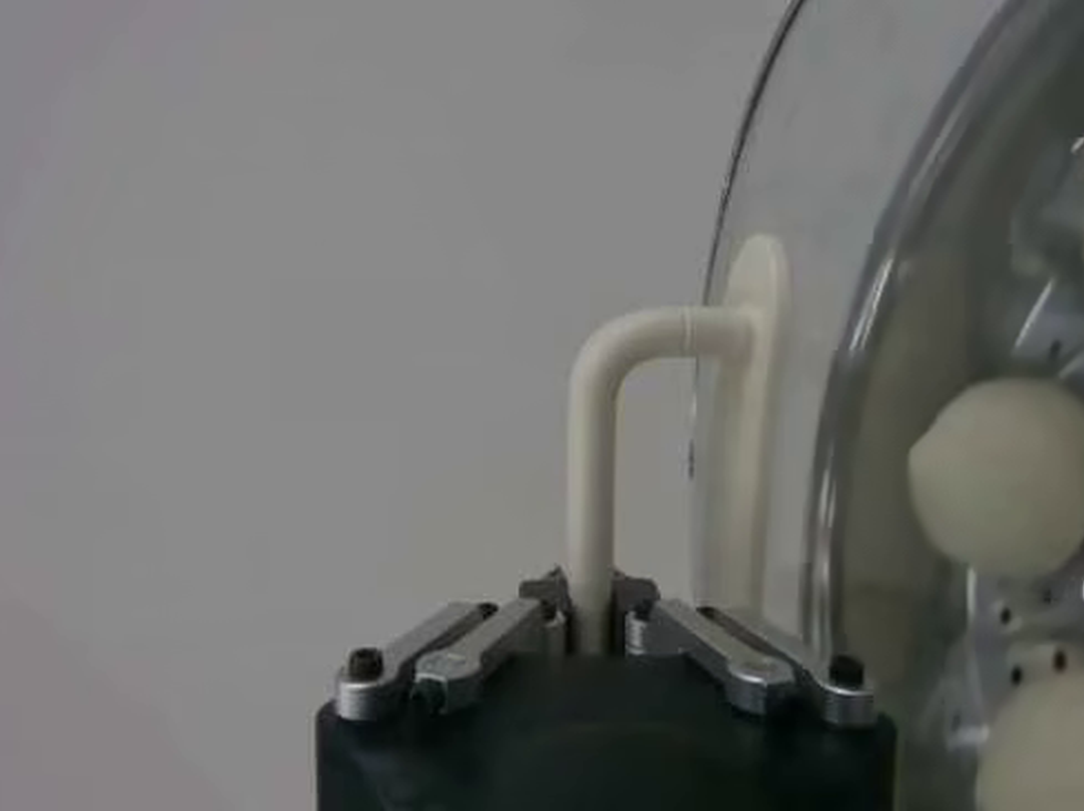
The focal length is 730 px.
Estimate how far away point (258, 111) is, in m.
0.495
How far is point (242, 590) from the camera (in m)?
0.581
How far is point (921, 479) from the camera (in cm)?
27.2
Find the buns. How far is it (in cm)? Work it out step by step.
Pixel: (1007, 475)
Edges: (949, 555), (1074, 397)
Span in the image = sqrt((1074 - 949)^2 + (555 - 397)^2) = 201 px
True span ≈ 7.0 cm
Depth = focal length * true span / span in the image = 730 * 7.0 / 201 = 25.4 cm
